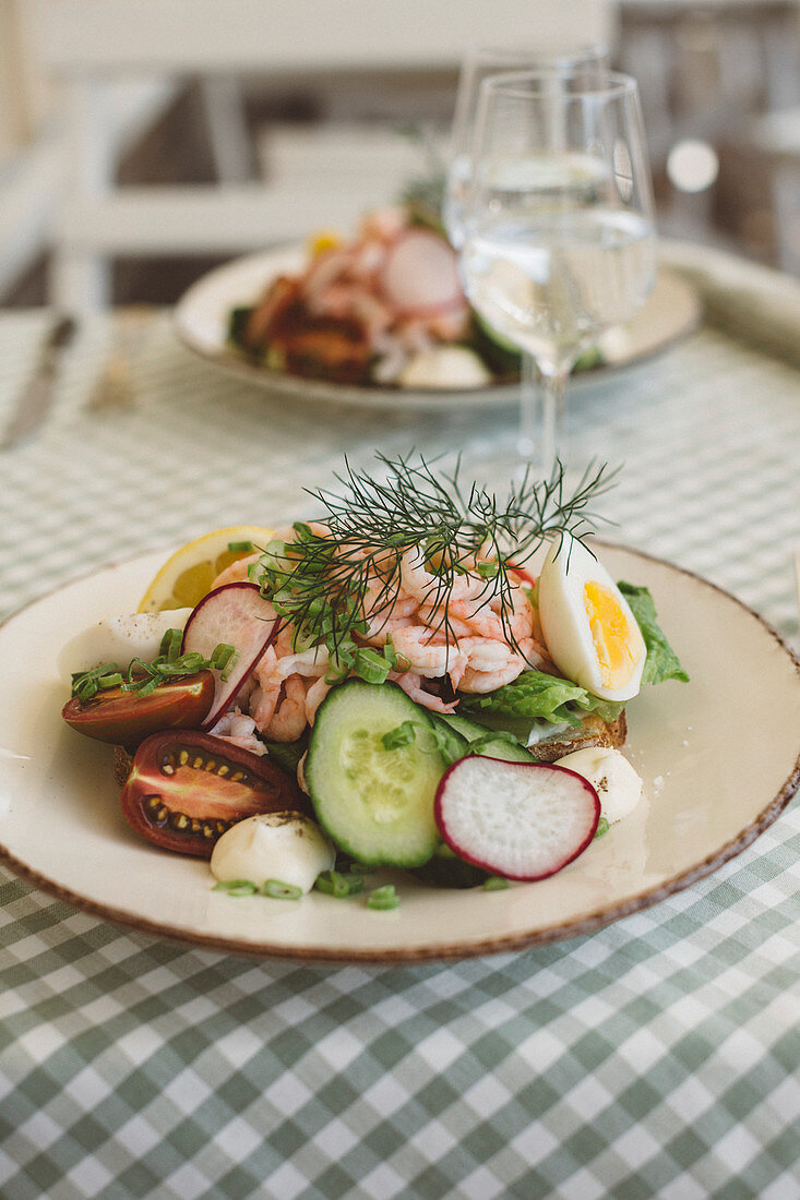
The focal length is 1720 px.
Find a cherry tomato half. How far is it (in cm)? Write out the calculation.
Position in the image: (201, 790)
Endpoints: (121, 794), (297, 788)
Size in the image = √((297 − 121)² + (794 − 788)²) = 176 px
Real size ≈ 5.1 cm
Depth = focal length × real size ÷ size in the image = 1720 × 5.1 ÷ 176 = 49.8 cm
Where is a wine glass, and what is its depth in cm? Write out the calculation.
Position in the image: (558, 225)
Endpoints: (547, 472), (564, 73)
Size in the image = √((564 − 547)² + (472 − 73)²) = 399 px
Real size ≈ 16.3 cm
Depth = focal length × real size ÷ size in the image = 1720 × 16.3 ÷ 399 = 70.3 cm
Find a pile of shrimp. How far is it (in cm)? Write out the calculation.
Position in the image: (416, 637)
Endpoints: (212, 731), (534, 611)
Size in the image = √((534 − 212)² + (731 − 611)²) = 344 px
Real size ≈ 10.4 cm
Depth = focal length × real size ÷ size in the image = 1720 × 10.4 ÷ 344 = 52.0 cm
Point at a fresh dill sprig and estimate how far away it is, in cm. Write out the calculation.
Position in the image: (425, 526)
Endpoints: (262, 590), (611, 482)
Size in the image = √((611 − 262)² + (590 − 482)²) = 365 px
Real size ≈ 11.4 cm
Depth = focal length × real size ÷ size in the image = 1720 × 11.4 ÷ 365 = 53.7 cm
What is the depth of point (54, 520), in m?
0.779
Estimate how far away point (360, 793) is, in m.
0.487
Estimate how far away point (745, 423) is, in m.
0.864
